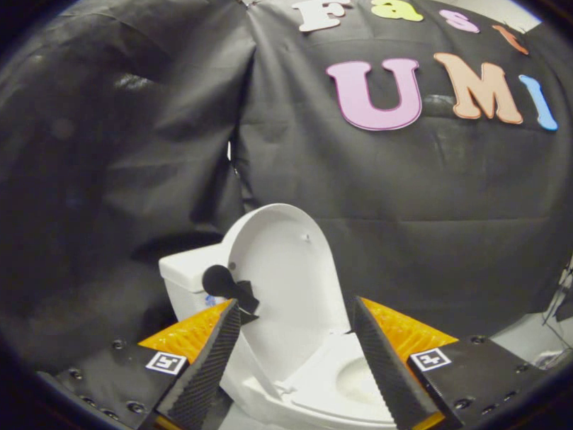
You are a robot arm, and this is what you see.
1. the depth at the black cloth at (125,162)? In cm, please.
It's roughly 39.6 centimeters from the lens.
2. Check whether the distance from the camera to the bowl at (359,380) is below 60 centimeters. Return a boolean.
True
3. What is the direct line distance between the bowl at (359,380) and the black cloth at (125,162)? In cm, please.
Looks like 73.8 centimeters.
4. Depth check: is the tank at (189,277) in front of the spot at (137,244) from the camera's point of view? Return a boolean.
True
